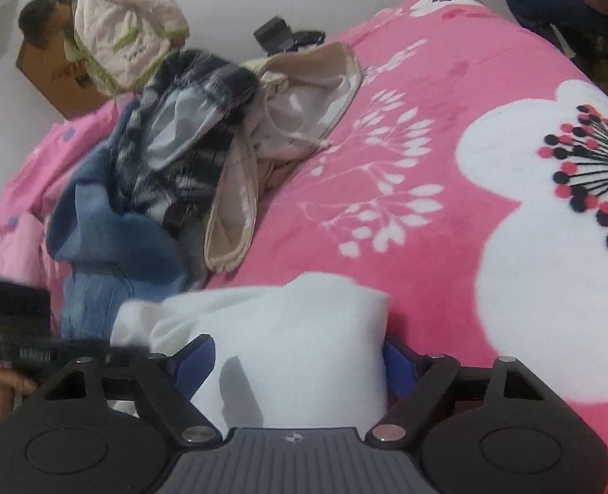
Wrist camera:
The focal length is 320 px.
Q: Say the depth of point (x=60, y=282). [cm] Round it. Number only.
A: 56
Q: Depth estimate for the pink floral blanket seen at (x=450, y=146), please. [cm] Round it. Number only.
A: 20
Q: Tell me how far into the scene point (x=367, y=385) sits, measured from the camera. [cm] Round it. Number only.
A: 11
